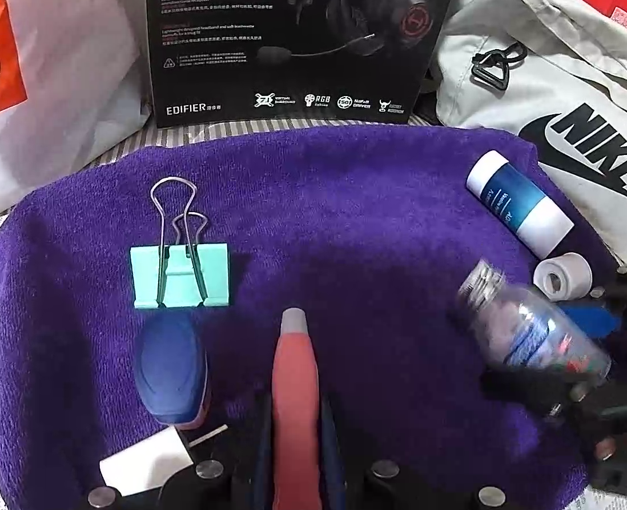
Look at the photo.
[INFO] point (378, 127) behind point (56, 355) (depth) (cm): 9.6
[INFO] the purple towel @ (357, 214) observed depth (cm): 19.4
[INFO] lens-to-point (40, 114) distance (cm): 13.4
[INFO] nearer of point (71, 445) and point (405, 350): point (71, 445)
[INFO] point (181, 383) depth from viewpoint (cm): 8.9
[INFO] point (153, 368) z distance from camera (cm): 9.0
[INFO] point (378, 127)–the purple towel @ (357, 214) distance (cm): 5.7
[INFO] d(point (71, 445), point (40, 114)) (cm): 16.3
